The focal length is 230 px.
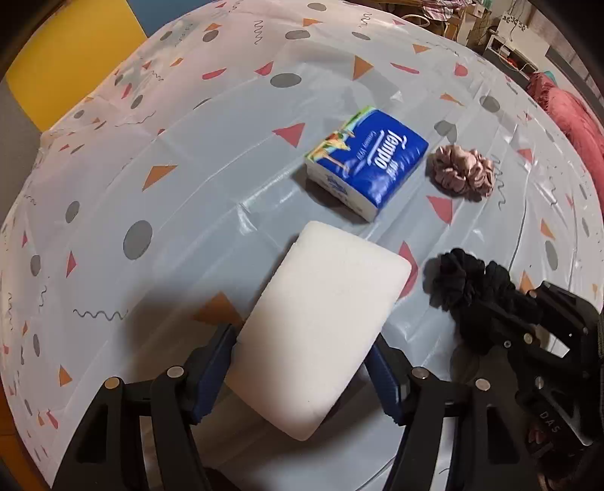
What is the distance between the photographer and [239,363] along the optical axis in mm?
97

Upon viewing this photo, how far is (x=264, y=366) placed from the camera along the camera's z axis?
0.307 ft

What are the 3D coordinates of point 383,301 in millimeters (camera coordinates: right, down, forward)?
(37, 16, 94)

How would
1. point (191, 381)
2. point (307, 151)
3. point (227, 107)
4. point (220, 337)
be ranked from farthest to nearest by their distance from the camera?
1. point (227, 107)
2. point (307, 151)
3. point (220, 337)
4. point (191, 381)

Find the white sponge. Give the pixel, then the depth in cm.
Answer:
(321, 332), 9.3 cm

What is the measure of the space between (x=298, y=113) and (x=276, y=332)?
156 millimetres

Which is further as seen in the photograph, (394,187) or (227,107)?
(227,107)

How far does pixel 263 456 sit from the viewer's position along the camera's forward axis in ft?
0.315

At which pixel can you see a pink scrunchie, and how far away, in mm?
[462, 172], 119 mm

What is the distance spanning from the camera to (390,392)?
6.7cm

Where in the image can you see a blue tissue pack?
[368, 161]

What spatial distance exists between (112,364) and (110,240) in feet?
0.310

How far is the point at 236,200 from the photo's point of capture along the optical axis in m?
0.134

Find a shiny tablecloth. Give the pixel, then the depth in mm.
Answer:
[150,181], 147 mm

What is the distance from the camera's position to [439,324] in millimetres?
109

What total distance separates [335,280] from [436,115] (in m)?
0.182

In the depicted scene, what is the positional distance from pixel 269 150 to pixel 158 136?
118mm

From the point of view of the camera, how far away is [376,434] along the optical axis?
0.314ft

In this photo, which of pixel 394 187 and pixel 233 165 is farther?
pixel 233 165

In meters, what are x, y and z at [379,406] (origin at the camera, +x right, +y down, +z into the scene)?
(0.044, 0.076, 0.101)

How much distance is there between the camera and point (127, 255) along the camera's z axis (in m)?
0.133
